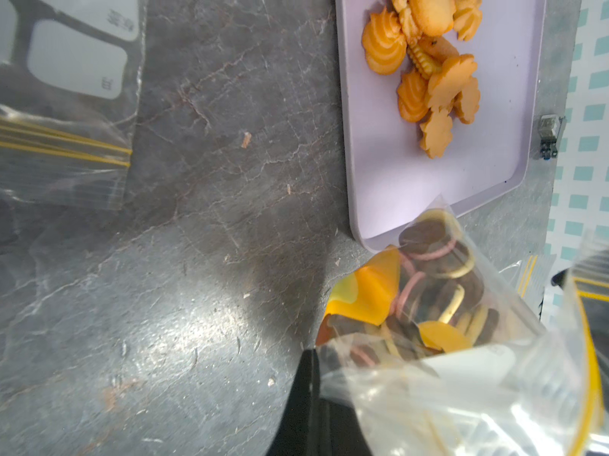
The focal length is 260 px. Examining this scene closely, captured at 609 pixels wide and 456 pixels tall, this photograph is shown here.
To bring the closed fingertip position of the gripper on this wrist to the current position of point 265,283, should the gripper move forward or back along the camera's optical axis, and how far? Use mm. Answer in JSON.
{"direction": "forward", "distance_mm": 75}

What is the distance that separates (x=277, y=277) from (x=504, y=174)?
0.385 metres

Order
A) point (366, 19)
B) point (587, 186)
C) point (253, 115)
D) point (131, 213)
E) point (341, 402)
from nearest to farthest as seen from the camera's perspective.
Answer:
point (341, 402), point (131, 213), point (253, 115), point (366, 19), point (587, 186)

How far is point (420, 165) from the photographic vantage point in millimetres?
242

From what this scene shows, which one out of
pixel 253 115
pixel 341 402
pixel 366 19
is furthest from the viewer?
pixel 366 19

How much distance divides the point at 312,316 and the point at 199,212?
0.112 meters

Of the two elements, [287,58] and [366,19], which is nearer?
[287,58]

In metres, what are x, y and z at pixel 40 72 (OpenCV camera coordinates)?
(-0.087, -0.048, 0.087)

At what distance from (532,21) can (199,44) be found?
465 mm

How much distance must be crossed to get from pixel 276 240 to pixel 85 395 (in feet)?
0.380

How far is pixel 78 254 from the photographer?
11.6cm

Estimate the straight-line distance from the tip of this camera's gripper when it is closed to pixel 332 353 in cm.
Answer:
1.3

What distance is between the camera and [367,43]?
17.6cm

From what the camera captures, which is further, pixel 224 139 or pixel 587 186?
pixel 587 186

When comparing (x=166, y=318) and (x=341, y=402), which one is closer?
(x=341, y=402)

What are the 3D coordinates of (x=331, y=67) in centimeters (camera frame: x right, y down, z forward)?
(1.9, -10.3, 17.1)

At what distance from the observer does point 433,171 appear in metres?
0.256

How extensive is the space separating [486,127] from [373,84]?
0.212 m

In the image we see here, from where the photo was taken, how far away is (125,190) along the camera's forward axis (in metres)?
0.121

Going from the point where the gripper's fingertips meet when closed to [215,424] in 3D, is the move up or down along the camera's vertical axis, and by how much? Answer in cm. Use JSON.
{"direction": "down", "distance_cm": 6.9}

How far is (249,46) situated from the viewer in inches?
5.52

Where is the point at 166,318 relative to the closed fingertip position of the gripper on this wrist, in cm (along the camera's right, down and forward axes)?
(-7.8, -0.3, 4.5)

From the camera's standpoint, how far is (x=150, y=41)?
0.117 m

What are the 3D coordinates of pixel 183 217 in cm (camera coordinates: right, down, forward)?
(-6.3, -0.5, 13.7)

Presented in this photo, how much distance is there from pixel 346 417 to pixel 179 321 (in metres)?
0.113

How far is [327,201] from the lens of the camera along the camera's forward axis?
0.620 feet

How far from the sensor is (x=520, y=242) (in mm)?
473
